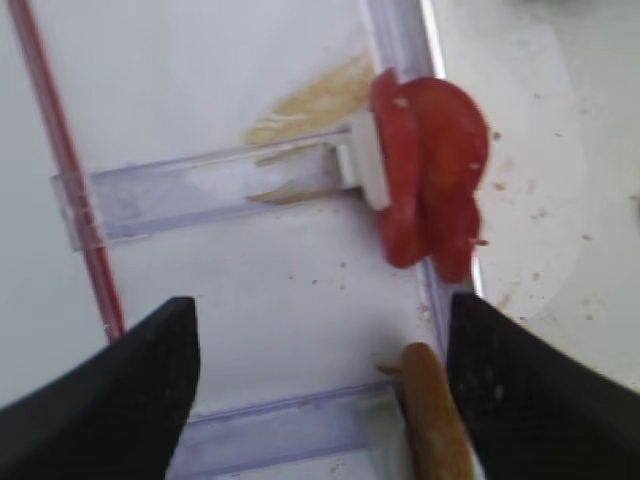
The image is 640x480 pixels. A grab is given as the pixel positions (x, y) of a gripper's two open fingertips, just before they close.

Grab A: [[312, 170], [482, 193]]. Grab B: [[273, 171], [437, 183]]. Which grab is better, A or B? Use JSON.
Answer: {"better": "A", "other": "finger_hits_object"}

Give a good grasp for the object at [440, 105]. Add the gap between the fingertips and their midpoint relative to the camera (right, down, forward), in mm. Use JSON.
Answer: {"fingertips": [[309, 177], [488, 176]], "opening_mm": 80, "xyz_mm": [35, -18, 218]}

